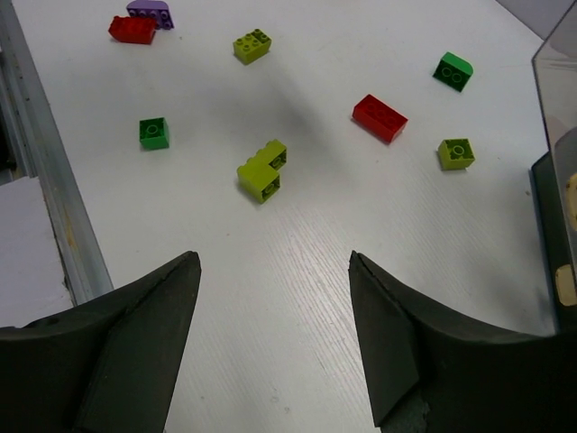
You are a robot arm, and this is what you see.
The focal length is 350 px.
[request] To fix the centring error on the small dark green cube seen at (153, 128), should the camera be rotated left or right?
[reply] Left.
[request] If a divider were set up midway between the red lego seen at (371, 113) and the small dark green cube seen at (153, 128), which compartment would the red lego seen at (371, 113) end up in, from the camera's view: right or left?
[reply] Right.
